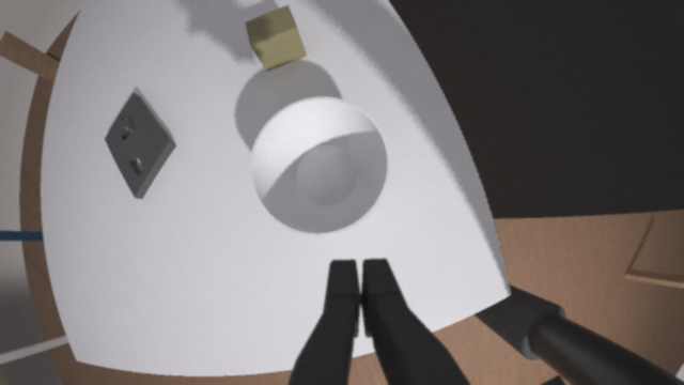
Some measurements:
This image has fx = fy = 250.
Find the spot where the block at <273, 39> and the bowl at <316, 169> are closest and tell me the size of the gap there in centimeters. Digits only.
11

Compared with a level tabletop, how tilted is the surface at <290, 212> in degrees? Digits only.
67

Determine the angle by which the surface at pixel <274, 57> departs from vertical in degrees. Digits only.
0

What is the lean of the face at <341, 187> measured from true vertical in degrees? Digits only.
90

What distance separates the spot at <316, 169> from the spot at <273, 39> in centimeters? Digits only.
17

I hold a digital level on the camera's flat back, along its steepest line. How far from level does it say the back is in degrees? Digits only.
7

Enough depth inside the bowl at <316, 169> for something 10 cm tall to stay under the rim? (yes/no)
no

